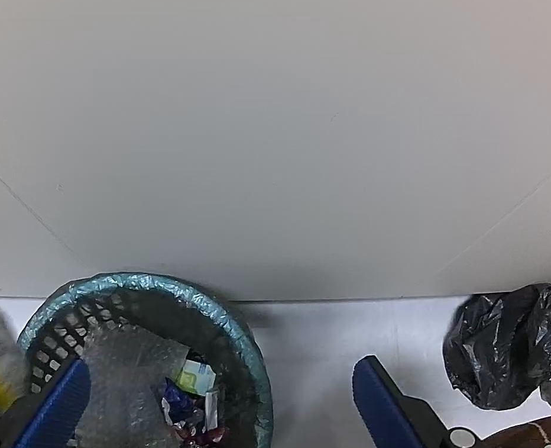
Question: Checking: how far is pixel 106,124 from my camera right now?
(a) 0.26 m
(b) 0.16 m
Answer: (b)

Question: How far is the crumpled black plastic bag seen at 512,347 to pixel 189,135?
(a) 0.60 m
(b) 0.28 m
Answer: (a)

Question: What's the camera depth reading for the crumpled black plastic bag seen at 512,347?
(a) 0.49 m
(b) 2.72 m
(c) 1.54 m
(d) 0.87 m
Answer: (a)

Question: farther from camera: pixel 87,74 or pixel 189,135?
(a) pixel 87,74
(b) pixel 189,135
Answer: (b)

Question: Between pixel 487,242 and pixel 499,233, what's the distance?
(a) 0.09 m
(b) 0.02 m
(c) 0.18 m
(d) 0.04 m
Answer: (b)

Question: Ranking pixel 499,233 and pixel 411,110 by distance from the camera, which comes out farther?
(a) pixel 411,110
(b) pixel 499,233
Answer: (b)

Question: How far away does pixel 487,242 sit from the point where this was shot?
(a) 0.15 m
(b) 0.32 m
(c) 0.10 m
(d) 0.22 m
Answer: (b)

